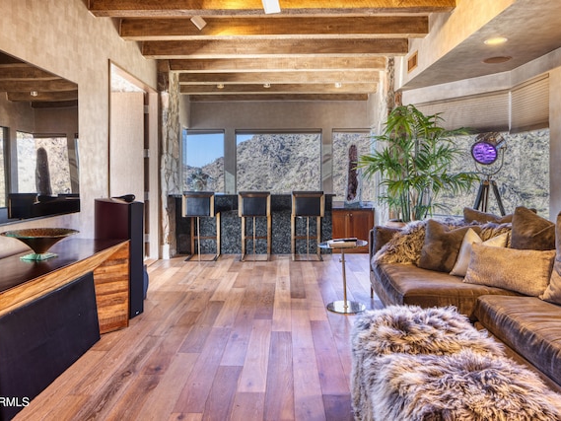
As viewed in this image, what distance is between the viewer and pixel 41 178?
3.06 m

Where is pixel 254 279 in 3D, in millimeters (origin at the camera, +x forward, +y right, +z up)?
(4926, -291, -781)

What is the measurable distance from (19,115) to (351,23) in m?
3.36

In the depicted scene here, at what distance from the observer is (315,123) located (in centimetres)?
857

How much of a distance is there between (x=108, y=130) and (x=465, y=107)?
166 inches

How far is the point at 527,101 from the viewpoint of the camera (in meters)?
4.64

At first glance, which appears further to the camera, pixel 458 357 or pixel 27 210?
pixel 27 210

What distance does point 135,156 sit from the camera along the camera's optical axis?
5890 mm

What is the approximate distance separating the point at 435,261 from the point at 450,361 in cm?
182

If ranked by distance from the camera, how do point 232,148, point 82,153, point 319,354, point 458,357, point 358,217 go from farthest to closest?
1. point 232,148
2. point 358,217
3. point 82,153
4. point 319,354
5. point 458,357

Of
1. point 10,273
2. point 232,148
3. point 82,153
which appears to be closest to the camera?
point 10,273

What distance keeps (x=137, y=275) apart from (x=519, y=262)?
8.97ft

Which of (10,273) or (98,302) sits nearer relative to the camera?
(10,273)

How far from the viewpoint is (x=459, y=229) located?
3255mm

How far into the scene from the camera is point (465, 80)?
5357mm

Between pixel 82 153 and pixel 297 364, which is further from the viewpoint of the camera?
pixel 82 153

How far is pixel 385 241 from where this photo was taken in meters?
3.77

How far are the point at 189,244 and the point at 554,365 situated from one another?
5423mm

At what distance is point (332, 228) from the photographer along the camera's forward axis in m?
6.93

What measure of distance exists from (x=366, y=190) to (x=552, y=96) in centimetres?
461

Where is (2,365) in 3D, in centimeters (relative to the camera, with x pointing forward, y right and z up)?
(192, -124, -69)

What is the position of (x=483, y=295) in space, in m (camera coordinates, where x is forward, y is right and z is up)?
(2.64, 1.22, -0.51)

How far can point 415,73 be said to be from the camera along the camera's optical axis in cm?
512
